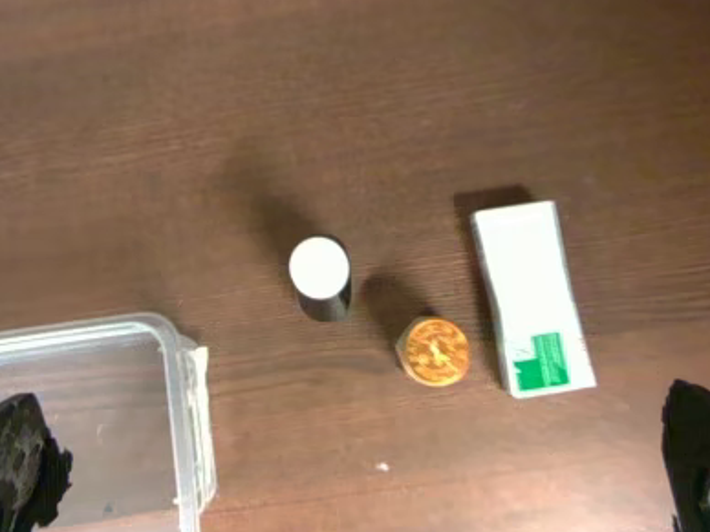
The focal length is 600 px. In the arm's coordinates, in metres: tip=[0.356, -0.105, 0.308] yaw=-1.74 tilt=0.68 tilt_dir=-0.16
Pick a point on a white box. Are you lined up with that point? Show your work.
White box: at (546, 366)
Going straight down, the gripper lands at: (337, 377)
Gap right in the image ≈ 0.131 m
Gap up in the image ≈ 0.008 m
Image right, in the arm's axes = (cos(yaw), sin(yaw)) = (cos(-1.74), sin(-1.74)) = (-0.168, -0.986)
Image up, in the arm's axes = (-sin(yaw), cos(yaw)) = (0.986, -0.168)
Move = gap right · image right + gap up · image up = 0.131 · (-0.168, -0.986) + 0.008 · (0.986, -0.168) = (-0.014, -0.131) m
Goal = tip + move = (0.356, -0.105) + (-0.014, -0.131) = (0.342, -0.236) m
Distance to move = √((-0.014)² + (-0.131)²) = 0.132 m
Lined up (within 0.02 m)? 0.132 ≥ 0.02, so no
